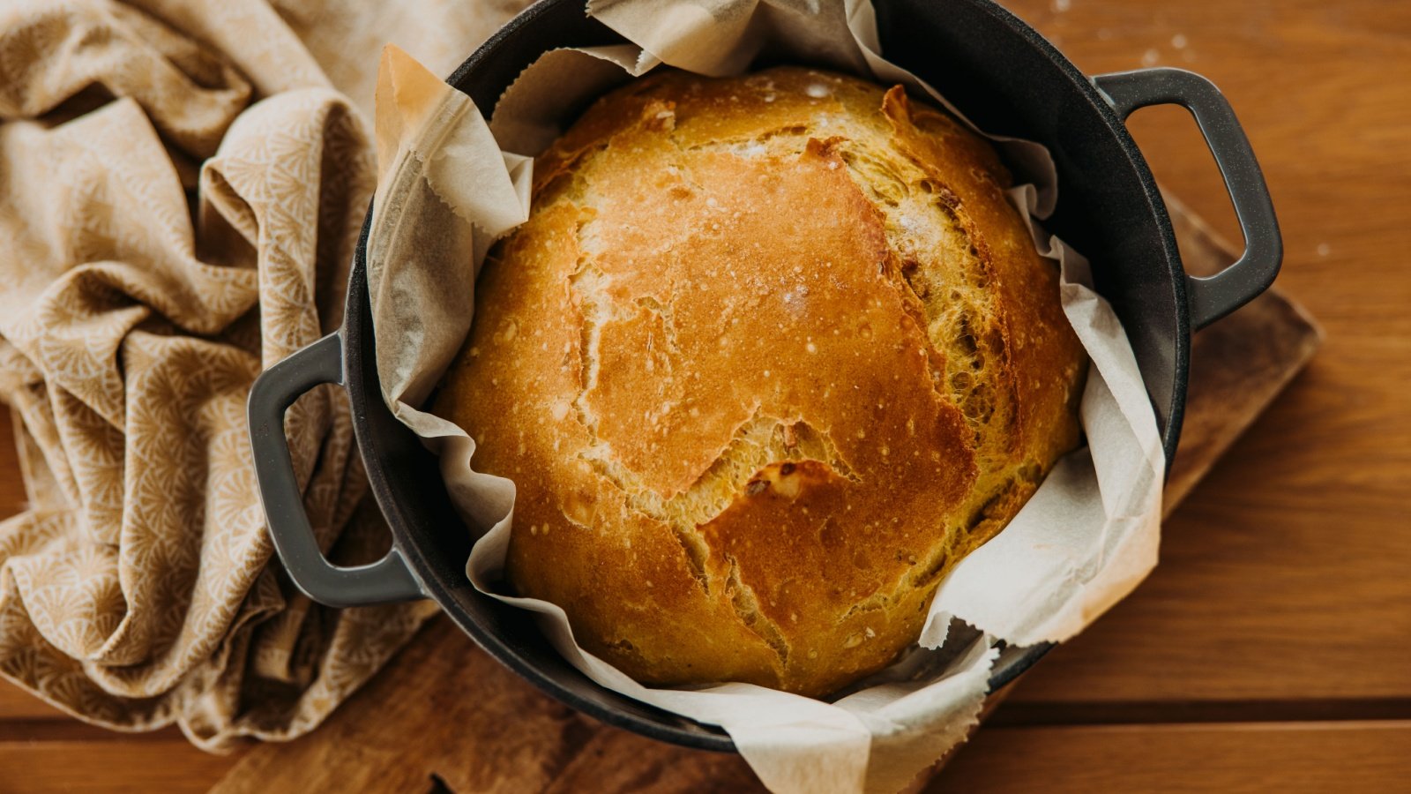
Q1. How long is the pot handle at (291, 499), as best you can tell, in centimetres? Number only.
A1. 7.8

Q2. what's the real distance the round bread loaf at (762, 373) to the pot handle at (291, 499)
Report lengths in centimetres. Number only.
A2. 15.3

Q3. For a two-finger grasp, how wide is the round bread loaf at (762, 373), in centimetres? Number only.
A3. 20.5

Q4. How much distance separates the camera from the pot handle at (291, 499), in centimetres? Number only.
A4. 43.9

